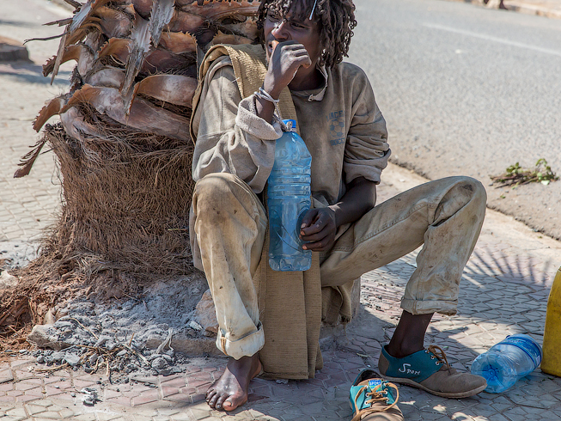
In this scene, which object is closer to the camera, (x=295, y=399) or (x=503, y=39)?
(x=295, y=399)

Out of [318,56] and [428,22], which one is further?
[428,22]

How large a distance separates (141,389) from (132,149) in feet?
3.08

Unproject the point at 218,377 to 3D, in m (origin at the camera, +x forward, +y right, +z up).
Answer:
(2.47, -0.21, -0.58)

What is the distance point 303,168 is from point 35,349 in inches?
47.9

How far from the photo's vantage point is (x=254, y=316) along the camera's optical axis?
227 centimetres

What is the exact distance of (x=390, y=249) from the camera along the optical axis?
2.47 m

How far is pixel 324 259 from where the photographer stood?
8.29ft

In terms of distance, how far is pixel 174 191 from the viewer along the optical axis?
9.37ft

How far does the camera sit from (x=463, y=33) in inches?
366

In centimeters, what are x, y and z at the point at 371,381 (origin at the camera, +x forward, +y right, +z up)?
(224, 29, -55)

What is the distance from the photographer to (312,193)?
8.37 ft

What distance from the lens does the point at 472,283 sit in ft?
11.3

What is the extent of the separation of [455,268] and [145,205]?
49.8 inches

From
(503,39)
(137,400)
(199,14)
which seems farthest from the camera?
(503,39)

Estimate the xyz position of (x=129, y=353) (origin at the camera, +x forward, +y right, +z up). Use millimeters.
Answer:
(2566, -542, -514)

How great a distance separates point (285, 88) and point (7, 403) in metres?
1.37

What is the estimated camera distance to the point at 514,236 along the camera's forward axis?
3975 millimetres

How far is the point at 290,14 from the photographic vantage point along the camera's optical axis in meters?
2.36

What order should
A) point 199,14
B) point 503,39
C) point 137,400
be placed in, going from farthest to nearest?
point 503,39 → point 199,14 → point 137,400

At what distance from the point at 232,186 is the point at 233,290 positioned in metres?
0.33

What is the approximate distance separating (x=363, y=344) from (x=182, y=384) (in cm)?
76

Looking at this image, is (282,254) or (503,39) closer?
(282,254)
